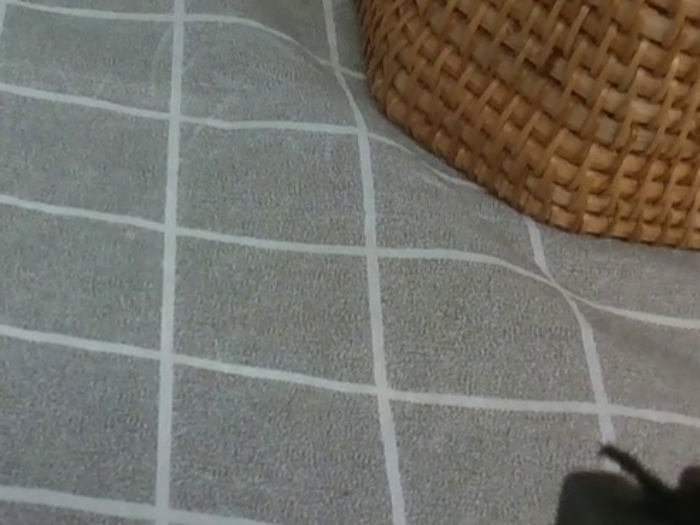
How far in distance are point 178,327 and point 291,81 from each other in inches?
3.57

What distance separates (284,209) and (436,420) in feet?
0.21

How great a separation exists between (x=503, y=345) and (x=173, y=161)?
89 mm

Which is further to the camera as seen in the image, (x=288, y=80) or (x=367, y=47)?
(x=367, y=47)

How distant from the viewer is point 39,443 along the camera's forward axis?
24.1cm

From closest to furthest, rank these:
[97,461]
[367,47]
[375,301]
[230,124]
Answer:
1. [97,461]
2. [375,301]
3. [230,124]
4. [367,47]

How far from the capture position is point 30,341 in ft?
0.84

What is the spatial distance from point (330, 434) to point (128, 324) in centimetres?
4.8

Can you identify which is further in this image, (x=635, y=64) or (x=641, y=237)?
(x=641, y=237)

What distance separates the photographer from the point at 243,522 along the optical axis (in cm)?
24.5

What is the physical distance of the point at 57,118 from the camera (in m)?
0.31

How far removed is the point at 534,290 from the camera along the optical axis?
31.1cm

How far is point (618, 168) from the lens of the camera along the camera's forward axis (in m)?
0.33

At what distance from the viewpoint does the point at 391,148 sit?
1.090 feet

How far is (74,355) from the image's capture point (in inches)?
10.16

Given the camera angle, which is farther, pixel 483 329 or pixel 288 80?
pixel 288 80

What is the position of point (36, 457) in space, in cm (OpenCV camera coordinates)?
(-5.9, 3.7, 23.9)

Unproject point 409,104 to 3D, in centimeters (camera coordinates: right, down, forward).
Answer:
(1.6, -4.2, 34.5)

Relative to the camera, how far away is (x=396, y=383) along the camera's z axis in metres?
0.28

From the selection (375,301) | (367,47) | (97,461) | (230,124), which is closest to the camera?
(97,461)

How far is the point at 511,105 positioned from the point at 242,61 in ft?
0.23

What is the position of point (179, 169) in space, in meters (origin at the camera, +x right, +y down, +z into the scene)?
(-0.041, -0.023, 0.308)

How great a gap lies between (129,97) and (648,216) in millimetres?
134
